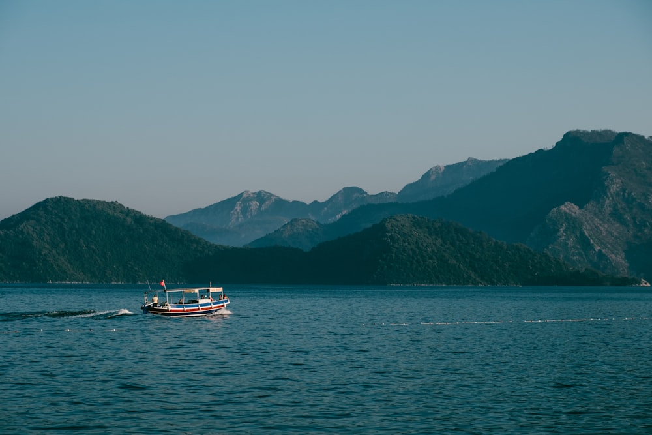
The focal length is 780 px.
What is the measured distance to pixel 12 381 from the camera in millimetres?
65938

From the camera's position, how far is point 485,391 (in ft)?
204

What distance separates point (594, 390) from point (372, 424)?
22.7 meters

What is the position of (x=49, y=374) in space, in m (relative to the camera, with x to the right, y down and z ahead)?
(-24.77, 14.06, 69.94)

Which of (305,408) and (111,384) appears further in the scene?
(111,384)

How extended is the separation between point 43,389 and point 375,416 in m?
27.6

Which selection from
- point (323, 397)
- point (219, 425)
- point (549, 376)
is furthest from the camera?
point (549, 376)

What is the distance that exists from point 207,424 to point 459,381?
83.8ft

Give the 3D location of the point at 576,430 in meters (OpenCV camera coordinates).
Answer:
(15.72, 13.33, 49.00)

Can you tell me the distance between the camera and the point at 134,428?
4869cm

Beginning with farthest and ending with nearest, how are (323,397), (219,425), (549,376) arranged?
1. (549,376)
2. (323,397)
3. (219,425)

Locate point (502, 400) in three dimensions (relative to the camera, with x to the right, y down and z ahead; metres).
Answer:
(13.13, 13.63, 58.16)

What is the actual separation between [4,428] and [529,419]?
33658mm

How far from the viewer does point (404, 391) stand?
62.0 metres

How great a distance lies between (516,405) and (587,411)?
4899 mm

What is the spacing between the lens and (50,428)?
4869 centimetres

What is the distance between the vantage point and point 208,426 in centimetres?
4950

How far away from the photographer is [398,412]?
53.9 m

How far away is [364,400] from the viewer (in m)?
57.9

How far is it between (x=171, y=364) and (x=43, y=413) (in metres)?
25.5

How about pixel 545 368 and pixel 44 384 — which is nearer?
pixel 44 384

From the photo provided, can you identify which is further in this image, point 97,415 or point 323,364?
point 323,364

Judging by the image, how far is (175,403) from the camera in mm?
57000
